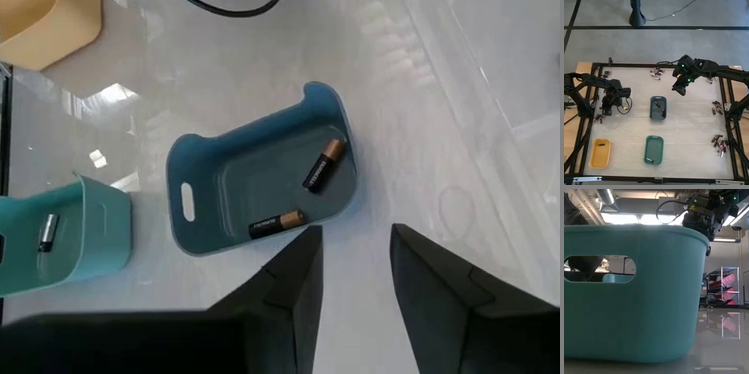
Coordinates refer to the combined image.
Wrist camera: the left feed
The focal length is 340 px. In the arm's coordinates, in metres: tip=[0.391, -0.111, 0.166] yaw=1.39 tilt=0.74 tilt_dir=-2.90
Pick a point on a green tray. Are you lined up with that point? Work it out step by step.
Green tray: at (98, 234)
Where the gripper would land if lowered straight down: (413, 271)
Error right in the image ≈ -0.275 m
Error up in the image ≈ 0.035 m
Image right, in the arm's axes = (cos(yaw), sin(yaw)) = (cos(1.39), sin(1.39)) = (0.180, 0.984)
Image up, in the arm's axes = (-sin(yaw), cos(yaw)) = (-0.984, 0.180)
Move = error right · image right + error up · image up = -0.275 · (0.180, 0.984) + 0.035 · (-0.984, 0.180) = (-0.084, -0.264) m
Target = tip + move = (0.391, -0.111) + (-0.084, -0.264) = (0.307, -0.375) m
Distance to move = √((-0.084)² + (-0.264)²) = 0.277 m
Lined up (within 0.02 m)? 0.277 ≥ 0.02, so no
